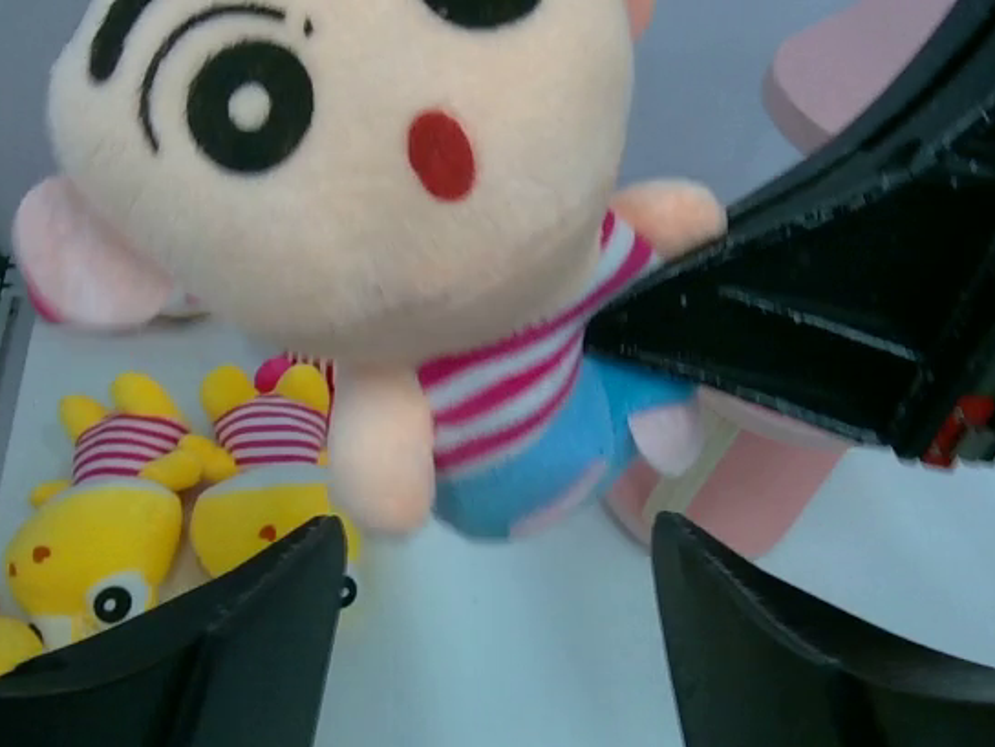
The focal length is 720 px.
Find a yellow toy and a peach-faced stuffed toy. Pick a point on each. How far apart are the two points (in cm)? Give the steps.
Yellow toy: at (88, 562), depth ≈ 44.4 cm
Peach-faced stuffed toy: at (374, 182), depth ≈ 11.9 cm
Offset across the image ≈ 26.1 cm
Depth offset = 44.4 − 11.9 = 32.5 cm
Straight-line distance = √(offset across the image² + depth offset²) = √(26.1² + 32.5²) = 41.7 cm
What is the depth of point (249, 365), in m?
0.661
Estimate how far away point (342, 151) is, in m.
0.117
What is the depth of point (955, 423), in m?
0.160
